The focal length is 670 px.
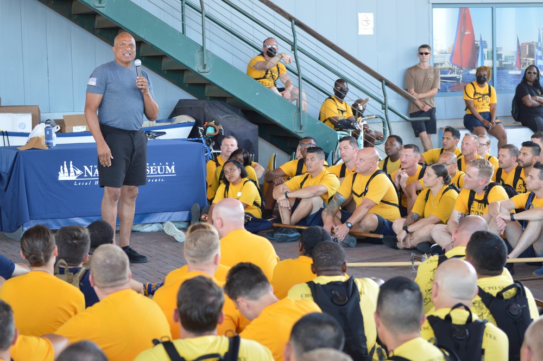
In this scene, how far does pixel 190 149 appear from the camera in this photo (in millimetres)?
8969

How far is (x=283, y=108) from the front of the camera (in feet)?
36.2

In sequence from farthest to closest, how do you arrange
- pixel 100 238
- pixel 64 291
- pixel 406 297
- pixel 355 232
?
pixel 355 232 > pixel 100 238 > pixel 64 291 > pixel 406 297

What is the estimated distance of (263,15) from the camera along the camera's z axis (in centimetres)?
1266

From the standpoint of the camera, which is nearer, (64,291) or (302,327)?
(302,327)

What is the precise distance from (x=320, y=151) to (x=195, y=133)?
3.11 m

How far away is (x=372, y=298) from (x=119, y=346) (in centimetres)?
154

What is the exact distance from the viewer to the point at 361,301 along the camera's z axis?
3.90 m

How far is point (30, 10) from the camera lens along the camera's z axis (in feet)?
36.2

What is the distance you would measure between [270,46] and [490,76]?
214 inches

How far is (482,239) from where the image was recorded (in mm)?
4070

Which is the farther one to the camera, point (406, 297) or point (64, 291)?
point (64, 291)

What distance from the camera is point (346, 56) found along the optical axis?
1102 cm

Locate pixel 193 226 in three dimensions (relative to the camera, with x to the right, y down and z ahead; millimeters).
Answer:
(-539, 313, 4570)

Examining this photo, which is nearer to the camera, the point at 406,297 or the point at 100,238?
the point at 406,297

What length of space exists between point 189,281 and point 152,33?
25.7 ft

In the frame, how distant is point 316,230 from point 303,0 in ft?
30.2

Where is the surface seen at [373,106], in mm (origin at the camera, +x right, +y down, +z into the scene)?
(2056, -1503, 13438)

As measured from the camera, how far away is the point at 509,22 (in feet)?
48.3

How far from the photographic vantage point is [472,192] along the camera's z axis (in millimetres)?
7355

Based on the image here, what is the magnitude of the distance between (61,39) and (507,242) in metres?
8.01

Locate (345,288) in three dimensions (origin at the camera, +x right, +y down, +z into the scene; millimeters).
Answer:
(419, 616, 3791)

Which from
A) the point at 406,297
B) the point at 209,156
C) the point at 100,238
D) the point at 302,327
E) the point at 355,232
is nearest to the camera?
the point at 302,327
